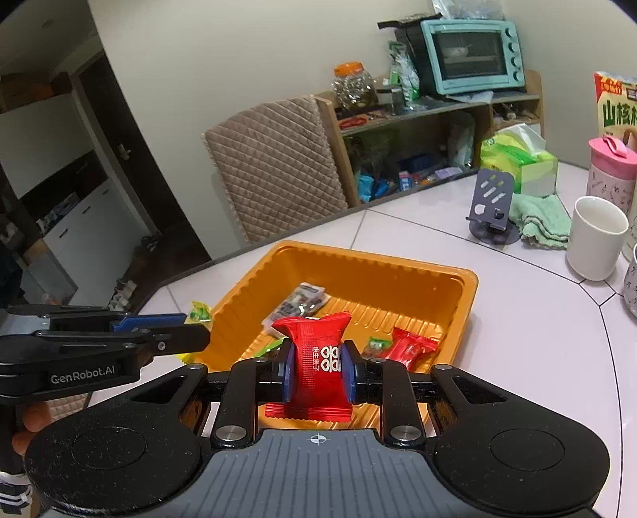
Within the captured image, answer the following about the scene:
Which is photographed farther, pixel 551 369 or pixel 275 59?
pixel 275 59

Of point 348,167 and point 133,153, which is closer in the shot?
point 348,167

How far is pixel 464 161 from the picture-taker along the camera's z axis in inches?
41.67

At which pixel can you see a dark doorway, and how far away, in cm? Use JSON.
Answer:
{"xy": [131, 167], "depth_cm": 246.3}

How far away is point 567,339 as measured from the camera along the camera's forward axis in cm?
23.5

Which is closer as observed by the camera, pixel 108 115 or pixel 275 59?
pixel 275 59

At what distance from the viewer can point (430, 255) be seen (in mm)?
404

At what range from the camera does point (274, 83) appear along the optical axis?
1.022 m

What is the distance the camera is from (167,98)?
979 millimetres

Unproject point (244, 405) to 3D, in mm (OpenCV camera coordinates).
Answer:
(-19, 33, 68)

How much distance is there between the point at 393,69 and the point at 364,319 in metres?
1.125

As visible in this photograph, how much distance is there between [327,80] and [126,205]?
2.534 meters

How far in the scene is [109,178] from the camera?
91.44 inches

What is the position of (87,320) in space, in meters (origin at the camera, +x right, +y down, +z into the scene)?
(-0.160, 0.031, 0.158)

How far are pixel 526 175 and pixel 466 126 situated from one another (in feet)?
2.493

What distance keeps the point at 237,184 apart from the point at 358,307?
84.7 centimetres

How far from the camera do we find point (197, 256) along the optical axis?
88.98 inches

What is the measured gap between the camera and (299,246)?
395 millimetres
